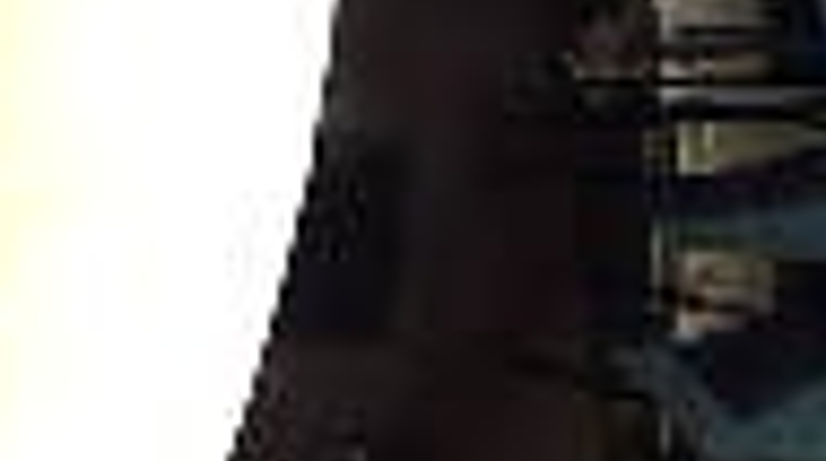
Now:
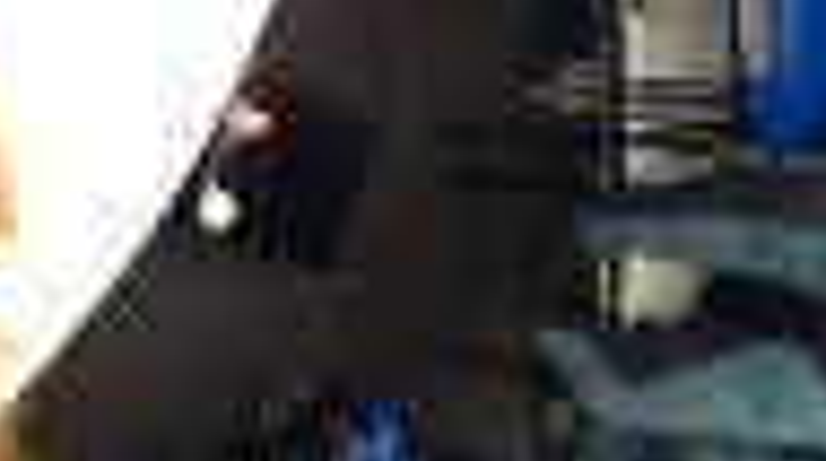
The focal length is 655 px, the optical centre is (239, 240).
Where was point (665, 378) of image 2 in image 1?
[779, 402]
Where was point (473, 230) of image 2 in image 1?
[519, 231]
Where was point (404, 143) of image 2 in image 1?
[433, 149]
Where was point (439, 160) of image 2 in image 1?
[473, 161]
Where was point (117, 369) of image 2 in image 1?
out of view
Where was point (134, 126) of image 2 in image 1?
out of view
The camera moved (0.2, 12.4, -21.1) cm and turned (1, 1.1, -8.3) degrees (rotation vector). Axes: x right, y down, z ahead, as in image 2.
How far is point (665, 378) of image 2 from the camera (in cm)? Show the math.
Match in image 1: (779, 402)
Lens distortion: too large to triangulate
Estimated depth ≈ 98.0 cm
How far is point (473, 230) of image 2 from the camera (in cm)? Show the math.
Match in image 1: (519, 231)
Lens distortion: too large to triangulate
Estimated depth ≈ 171.3 cm
